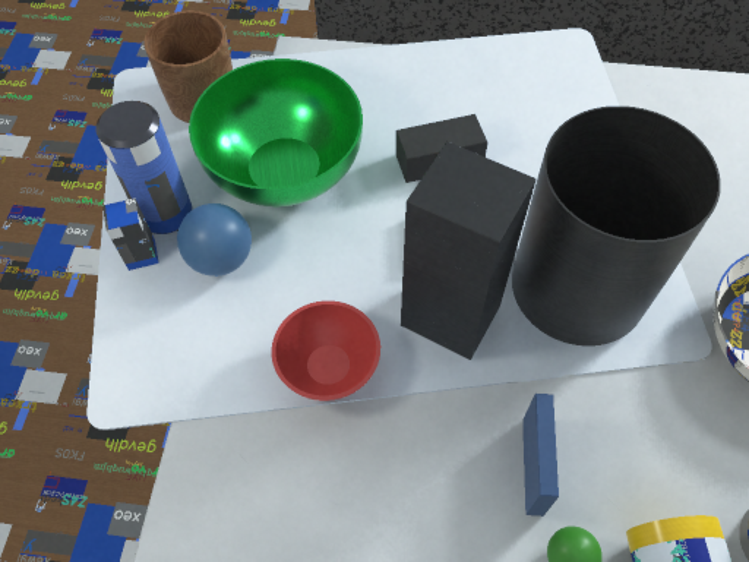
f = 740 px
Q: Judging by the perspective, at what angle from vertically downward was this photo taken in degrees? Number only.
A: 31
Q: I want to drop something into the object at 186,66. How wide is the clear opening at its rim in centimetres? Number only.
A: 7.5
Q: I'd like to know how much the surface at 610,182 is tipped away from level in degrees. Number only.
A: 90
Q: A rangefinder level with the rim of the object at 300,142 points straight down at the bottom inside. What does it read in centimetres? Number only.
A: 6.6
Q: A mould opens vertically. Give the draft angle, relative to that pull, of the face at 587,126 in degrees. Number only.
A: 0
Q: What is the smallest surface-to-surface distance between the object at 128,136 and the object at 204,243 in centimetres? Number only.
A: 2.1
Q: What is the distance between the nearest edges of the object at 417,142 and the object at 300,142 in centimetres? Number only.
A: 3.7
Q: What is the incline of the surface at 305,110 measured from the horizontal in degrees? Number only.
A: 44
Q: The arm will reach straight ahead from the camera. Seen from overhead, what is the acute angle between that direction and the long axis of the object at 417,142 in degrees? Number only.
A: 76
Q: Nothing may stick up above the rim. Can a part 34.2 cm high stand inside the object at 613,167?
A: No.
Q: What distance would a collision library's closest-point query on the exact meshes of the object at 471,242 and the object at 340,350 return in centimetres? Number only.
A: 2.9
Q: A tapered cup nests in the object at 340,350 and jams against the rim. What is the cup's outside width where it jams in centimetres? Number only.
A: 8.4
